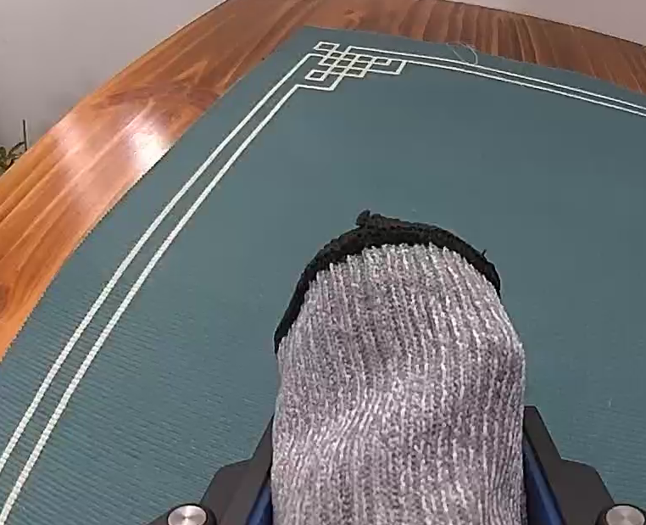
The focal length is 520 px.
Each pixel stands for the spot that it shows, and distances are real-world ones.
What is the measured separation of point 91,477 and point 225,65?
316mm

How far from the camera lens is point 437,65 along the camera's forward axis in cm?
37.2

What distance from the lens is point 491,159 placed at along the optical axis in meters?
0.276

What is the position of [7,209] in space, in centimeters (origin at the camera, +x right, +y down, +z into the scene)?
(-18.2, -3.1, 25.9)

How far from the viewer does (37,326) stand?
0.643ft

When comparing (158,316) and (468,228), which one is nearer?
(158,316)

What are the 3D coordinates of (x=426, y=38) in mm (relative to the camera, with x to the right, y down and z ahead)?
(85, -197, 422)

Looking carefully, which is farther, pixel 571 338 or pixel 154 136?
pixel 154 136

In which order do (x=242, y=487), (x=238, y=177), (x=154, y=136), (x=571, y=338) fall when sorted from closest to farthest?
(x=242, y=487)
(x=571, y=338)
(x=238, y=177)
(x=154, y=136)

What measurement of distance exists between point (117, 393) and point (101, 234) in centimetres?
9.2

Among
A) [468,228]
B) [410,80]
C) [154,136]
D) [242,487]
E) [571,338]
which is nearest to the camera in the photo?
[242,487]

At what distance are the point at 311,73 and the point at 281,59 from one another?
33 millimetres

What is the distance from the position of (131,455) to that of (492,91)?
318mm

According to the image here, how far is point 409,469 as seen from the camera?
0.071 m

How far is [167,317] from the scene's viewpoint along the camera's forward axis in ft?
0.653

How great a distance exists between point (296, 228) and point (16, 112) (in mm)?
812

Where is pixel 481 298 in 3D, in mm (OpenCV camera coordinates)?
(28, 6, 90)

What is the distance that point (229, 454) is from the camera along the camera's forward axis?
0.158m

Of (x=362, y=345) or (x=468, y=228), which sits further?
(x=468, y=228)

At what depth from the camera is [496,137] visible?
294mm

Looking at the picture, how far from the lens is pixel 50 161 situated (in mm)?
292

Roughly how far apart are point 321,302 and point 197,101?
10.95 inches

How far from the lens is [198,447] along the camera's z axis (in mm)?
159
